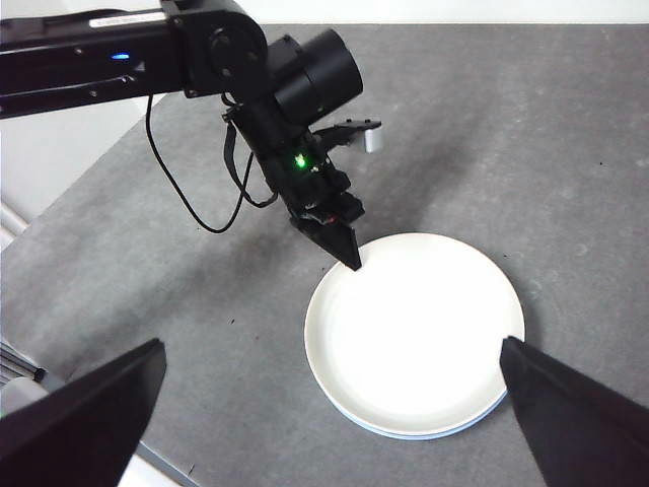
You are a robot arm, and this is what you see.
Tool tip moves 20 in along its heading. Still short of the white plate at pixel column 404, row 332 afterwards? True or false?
False.
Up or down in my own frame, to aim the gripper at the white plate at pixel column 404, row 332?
Down.
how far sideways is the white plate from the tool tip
Right by 3 in.
